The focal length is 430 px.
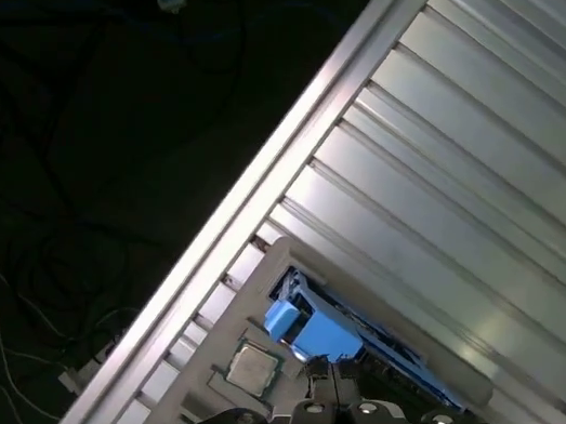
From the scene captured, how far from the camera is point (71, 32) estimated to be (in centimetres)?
116.4

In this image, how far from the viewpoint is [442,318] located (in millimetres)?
345

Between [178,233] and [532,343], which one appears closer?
[532,343]

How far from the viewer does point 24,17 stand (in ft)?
2.975

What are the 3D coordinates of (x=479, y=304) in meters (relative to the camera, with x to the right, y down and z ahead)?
(0.163, 0.076, 0.345)

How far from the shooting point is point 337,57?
0.350m

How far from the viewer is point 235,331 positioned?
0.338m

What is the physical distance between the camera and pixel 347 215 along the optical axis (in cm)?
34.9

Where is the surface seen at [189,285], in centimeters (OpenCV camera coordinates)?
(-7.5, 5.9, 35.0)

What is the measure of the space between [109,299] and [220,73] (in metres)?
0.682

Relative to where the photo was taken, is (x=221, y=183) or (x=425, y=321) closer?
(x=425, y=321)

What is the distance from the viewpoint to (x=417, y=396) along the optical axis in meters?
0.194

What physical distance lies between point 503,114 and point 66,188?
112.2 centimetres

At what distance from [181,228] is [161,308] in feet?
2.742

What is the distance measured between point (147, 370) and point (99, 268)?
0.909 m

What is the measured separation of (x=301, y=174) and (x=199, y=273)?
0.115 meters

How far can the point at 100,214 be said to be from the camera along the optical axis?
1168 mm

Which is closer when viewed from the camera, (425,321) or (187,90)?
(425,321)

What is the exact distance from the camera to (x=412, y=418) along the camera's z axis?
19.2 cm

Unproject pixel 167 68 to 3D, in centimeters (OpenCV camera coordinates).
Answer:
(-31.2, -38.7, 117.2)

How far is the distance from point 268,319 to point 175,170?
3.360ft
